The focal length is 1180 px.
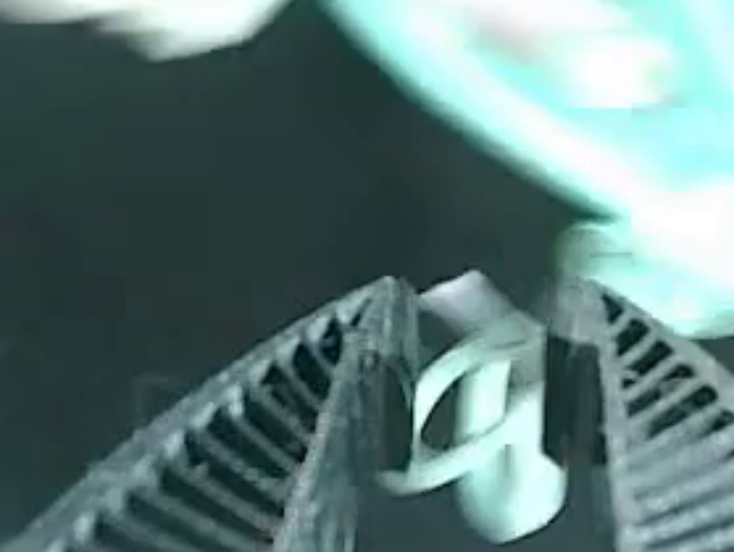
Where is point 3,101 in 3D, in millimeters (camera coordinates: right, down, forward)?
(-102, -50, 346)

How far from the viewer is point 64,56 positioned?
1.152ft

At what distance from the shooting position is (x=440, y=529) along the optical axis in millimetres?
334

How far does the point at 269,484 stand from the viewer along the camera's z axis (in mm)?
107

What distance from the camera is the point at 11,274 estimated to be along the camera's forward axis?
33.5 cm

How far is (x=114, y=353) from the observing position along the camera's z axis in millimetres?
334

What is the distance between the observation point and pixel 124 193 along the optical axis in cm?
34.5

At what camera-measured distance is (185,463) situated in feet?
0.361

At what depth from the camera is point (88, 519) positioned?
10.0cm

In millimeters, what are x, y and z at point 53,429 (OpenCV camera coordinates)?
(-81, 39, 327)

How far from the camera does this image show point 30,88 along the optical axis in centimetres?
34.8

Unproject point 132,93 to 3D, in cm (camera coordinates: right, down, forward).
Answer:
(-6.8, -5.4, 35.2)

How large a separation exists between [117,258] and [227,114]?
0.053m
